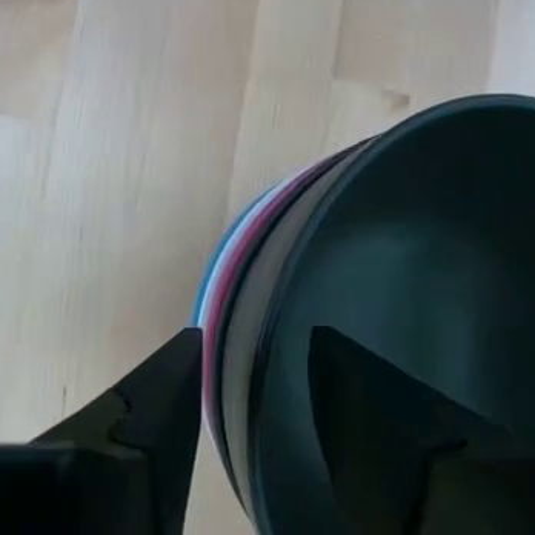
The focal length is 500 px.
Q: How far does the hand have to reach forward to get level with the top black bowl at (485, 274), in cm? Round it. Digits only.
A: 6
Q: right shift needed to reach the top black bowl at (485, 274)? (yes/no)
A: Yes
